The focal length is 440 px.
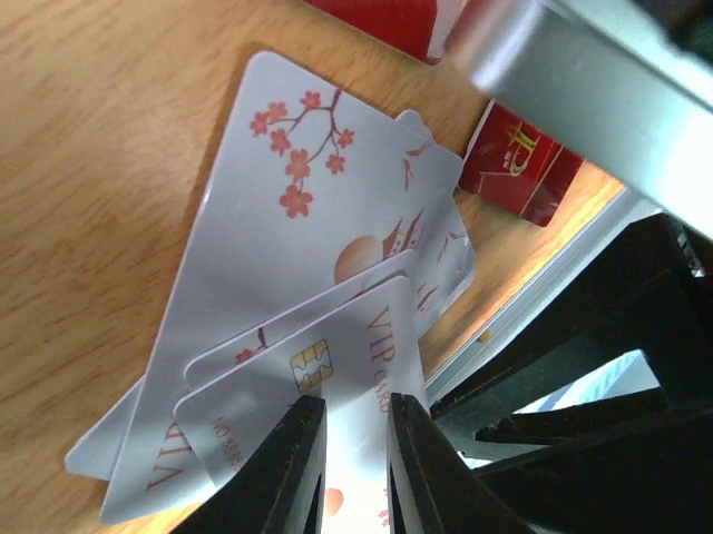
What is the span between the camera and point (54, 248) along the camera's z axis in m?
0.055

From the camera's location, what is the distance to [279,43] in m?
0.061

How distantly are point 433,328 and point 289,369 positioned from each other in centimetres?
5.0

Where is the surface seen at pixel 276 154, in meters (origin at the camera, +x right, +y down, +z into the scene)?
(-0.012, -0.017, 0.066)

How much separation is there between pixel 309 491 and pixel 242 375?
0.026 meters

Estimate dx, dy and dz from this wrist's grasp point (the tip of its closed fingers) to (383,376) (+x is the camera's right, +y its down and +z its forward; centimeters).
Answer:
(0.7, -0.7, 0.9)

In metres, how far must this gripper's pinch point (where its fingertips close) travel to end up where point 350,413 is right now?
0.008

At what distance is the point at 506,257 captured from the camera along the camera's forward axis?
130 millimetres

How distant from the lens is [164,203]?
61 millimetres

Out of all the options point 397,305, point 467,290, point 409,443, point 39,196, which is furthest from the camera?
point 467,290

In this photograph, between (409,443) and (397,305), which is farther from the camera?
(397,305)

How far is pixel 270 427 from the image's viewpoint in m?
0.090

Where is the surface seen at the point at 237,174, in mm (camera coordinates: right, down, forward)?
(-17, -13, 64)

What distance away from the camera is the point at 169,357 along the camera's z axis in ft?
0.229

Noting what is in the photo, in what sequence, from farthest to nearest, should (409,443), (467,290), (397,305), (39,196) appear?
(467,290) → (397,305) → (409,443) → (39,196)

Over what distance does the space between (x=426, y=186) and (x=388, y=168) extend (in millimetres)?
12

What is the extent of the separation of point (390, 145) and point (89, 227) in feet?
0.164

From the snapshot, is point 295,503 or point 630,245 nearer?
point 295,503

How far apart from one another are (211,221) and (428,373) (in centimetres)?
9.0

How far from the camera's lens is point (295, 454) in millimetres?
68

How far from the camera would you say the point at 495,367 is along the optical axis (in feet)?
0.346

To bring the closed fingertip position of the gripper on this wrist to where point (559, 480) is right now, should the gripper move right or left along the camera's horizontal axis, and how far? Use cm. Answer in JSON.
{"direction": "right", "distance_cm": 3.4}

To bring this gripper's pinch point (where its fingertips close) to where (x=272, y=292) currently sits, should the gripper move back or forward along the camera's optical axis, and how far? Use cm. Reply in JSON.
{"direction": "back", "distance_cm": 1.9}

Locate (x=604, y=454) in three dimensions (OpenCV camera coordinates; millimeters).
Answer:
(39, 30, 67)

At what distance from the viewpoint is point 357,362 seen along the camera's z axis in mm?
98

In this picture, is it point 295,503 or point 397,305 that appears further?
point 397,305
